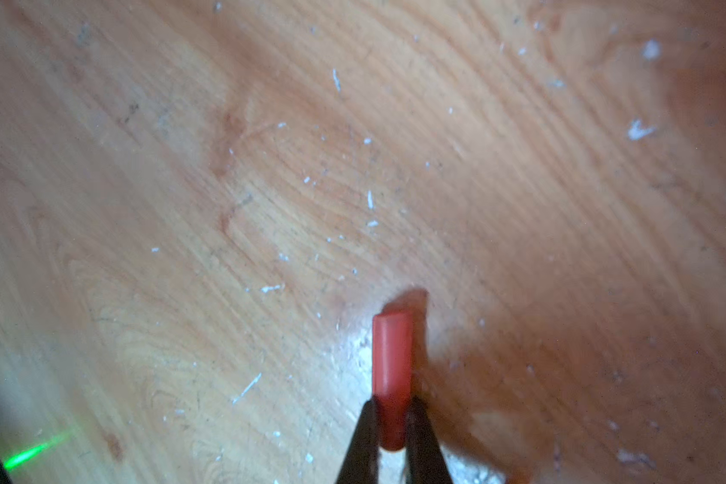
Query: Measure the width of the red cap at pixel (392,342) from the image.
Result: 1.2 cm
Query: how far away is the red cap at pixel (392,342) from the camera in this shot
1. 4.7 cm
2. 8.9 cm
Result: 2
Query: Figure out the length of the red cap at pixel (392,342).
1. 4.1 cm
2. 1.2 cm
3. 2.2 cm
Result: 1
